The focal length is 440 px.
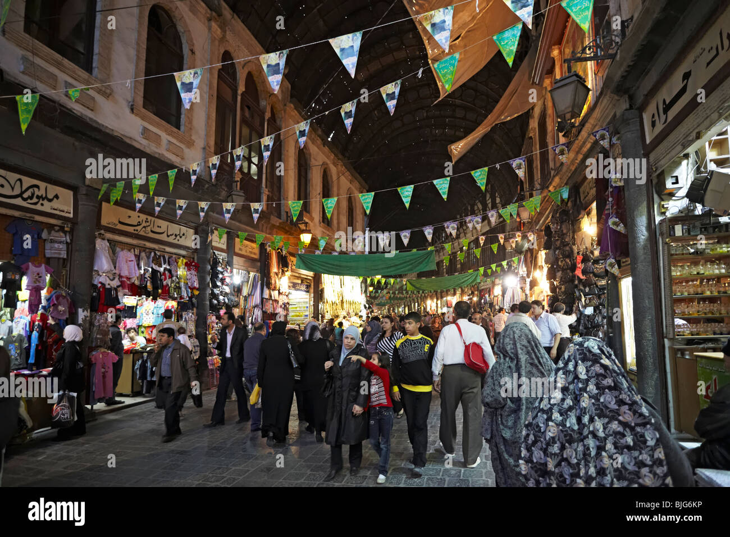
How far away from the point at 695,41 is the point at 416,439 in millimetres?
5606

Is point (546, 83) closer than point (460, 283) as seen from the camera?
Yes

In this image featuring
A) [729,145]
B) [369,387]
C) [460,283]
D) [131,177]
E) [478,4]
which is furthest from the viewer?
[460,283]

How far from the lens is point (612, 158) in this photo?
26.0ft

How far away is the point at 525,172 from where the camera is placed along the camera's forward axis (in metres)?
19.7

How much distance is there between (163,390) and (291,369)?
2058mm

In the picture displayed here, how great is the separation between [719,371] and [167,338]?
24.2 ft

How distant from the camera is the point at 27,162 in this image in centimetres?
717

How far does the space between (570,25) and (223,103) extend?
963cm

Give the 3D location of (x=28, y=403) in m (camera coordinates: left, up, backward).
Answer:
(5.06, -2.03, -6.58)

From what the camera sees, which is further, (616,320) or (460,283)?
(460,283)

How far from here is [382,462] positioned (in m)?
4.82

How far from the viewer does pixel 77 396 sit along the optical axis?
6.82 meters

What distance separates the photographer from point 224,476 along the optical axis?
490 cm

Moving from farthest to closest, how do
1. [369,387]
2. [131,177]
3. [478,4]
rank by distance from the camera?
1. [131,177]
2. [478,4]
3. [369,387]

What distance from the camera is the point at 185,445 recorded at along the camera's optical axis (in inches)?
246

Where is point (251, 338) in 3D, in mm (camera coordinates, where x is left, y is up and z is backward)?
(1959, -1220, -7566)

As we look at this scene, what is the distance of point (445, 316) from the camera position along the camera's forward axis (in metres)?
19.0

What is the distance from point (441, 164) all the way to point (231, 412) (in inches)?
1027

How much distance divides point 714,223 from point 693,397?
7.80ft

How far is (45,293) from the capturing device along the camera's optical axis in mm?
7590

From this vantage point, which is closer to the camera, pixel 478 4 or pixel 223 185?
pixel 478 4
